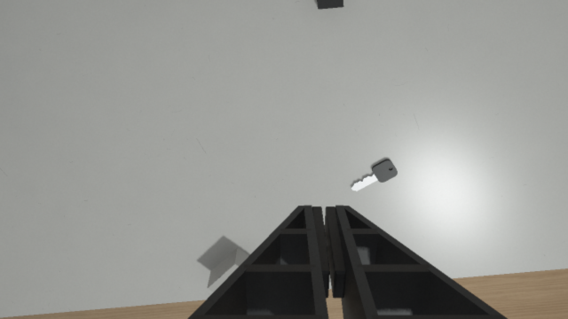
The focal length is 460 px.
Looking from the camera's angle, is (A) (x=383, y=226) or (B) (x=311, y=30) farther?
(A) (x=383, y=226)

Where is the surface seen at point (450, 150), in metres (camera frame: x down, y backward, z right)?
(-0.008, -0.420, 0.151)

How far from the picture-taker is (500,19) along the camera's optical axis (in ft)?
1.19

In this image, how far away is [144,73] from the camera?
1.274 ft

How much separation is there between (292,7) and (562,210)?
0.33m

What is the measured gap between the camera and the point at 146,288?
509 millimetres

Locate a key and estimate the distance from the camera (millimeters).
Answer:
(378,175), 430 millimeters

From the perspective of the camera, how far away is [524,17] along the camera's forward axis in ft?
1.19

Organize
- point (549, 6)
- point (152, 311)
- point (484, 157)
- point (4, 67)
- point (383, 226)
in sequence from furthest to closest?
point (152, 311), point (383, 226), point (484, 157), point (4, 67), point (549, 6)

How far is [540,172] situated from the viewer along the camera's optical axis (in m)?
0.43

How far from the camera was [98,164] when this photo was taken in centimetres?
43.2

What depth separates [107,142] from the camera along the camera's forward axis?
421 mm

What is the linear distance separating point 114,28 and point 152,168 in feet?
0.43

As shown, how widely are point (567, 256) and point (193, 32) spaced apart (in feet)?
1.42

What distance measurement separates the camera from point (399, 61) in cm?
38.0

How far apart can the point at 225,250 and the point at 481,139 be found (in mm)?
271

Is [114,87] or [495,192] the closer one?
[114,87]

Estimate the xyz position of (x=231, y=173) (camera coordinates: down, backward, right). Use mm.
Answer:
(13, -435, -50)
